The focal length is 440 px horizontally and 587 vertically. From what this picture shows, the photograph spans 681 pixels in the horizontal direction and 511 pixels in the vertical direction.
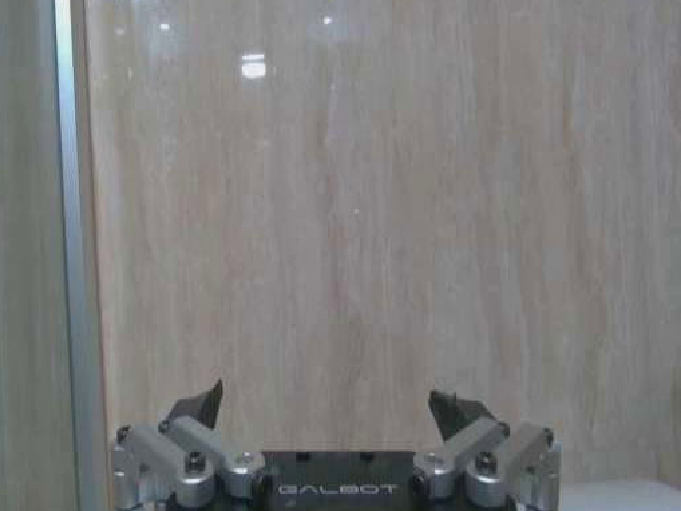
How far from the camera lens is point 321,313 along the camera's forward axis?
67.5cm

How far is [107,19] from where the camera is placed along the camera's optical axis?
0.660 meters

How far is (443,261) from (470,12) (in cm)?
30.7

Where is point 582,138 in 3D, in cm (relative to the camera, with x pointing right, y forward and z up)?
(39.7, 74.1, 14.4)

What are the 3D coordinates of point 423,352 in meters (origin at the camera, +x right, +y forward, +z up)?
(0.130, 0.695, -0.116)

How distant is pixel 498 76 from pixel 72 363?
2.404 ft

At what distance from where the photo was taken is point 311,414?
26.30 inches

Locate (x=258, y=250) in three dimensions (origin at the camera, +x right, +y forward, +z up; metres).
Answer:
(-0.127, 0.666, 0.004)

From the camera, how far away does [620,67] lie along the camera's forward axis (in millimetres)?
754

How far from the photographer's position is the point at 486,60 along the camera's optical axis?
0.722 metres

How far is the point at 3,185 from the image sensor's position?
560 millimetres

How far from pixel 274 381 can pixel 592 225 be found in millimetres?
552

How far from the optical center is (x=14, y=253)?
55.9 cm

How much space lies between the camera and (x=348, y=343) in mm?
679

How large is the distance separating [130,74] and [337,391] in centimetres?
49.2

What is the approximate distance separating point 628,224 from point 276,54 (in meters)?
0.614

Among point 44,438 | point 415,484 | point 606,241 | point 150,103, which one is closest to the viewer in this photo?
point 415,484

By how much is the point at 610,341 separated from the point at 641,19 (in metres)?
0.408

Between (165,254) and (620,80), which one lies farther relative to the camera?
(620,80)

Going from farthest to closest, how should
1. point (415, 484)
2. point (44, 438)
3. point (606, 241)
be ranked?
point (606, 241)
point (44, 438)
point (415, 484)

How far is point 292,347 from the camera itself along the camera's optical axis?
0.667 metres

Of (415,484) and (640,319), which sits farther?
(640,319)
